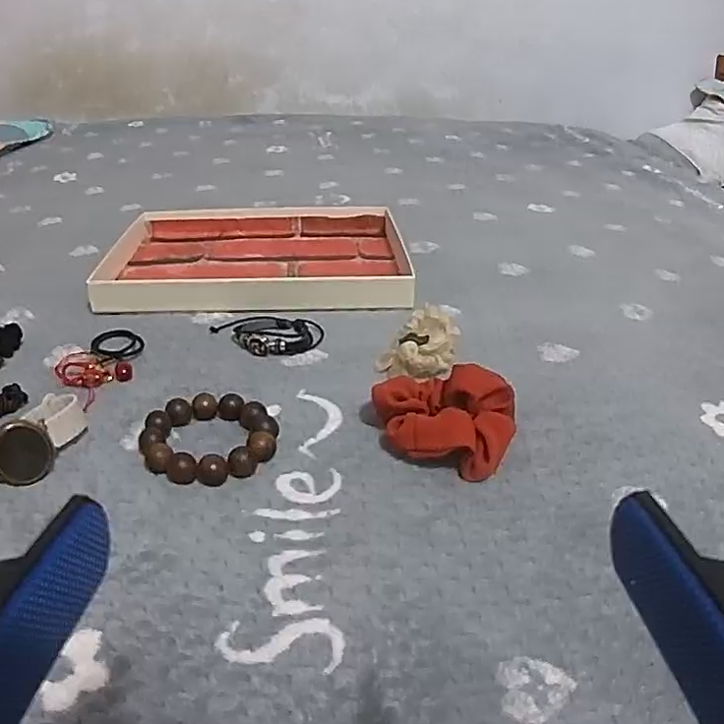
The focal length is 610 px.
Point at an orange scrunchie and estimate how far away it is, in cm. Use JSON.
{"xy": [451, 416], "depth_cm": 37.2}
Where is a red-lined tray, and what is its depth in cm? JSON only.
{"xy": [177, 261], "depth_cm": 70.9}
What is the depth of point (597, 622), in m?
0.266
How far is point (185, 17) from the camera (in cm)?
159.0
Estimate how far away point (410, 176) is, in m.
1.100
